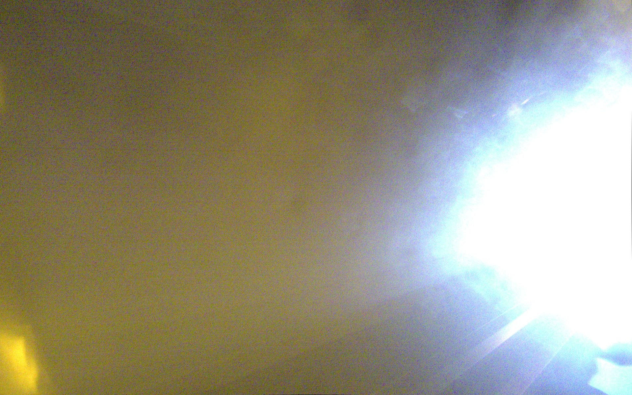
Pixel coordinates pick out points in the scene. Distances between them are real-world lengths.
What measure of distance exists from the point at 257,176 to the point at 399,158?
230cm

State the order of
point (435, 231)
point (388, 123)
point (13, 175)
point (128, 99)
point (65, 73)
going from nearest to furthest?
point (13, 175) < point (65, 73) < point (128, 99) < point (388, 123) < point (435, 231)

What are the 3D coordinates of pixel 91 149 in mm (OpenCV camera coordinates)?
(-1484, -287, 2205)

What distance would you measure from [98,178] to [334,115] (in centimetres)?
233

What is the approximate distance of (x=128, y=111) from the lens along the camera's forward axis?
234cm

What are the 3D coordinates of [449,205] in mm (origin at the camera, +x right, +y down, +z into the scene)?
(2261, 188, 5374)

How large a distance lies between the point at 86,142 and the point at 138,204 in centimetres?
51

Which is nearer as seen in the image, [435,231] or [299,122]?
[299,122]

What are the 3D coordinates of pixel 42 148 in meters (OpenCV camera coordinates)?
(-1.67, -0.27, 2.02)

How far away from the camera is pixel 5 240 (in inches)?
74.2

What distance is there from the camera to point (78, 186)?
7.08 ft

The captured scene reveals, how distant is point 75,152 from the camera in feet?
7.01

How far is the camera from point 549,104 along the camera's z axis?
334 inches

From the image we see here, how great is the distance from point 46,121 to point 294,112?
198 cm

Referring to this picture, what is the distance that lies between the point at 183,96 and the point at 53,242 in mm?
1318

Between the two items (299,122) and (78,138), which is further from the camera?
(299,122)

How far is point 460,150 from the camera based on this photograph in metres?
5.68

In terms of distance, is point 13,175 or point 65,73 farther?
point 65,73

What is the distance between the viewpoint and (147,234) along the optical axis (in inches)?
93.4

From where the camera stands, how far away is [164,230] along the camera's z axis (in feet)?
8.01

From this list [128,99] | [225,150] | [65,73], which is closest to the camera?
[65,73]

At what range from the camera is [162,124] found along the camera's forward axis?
2.50 m

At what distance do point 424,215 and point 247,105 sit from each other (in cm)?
317
